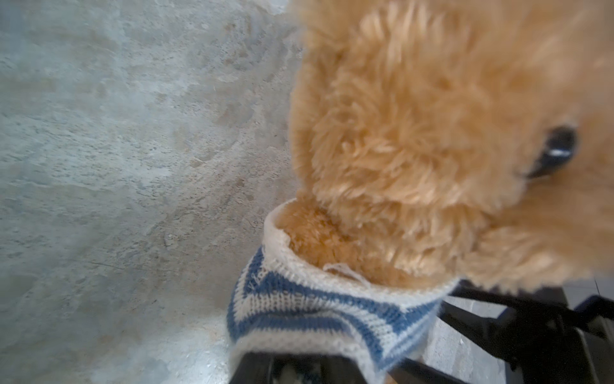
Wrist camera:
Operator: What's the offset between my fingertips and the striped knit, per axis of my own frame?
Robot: Left 0.8 centimetres, up 2.2 centimetres, back 1.0 centimetres
